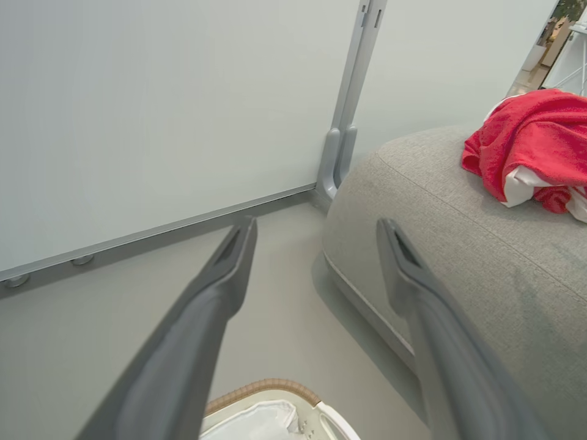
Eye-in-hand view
- point <146, 209> distance from viewpoint: 57 cm.
- 3D dist point <146, 209> to point <312, 308>: 37 cm.
- point <581, 195> z distance from camera: 32 cm.
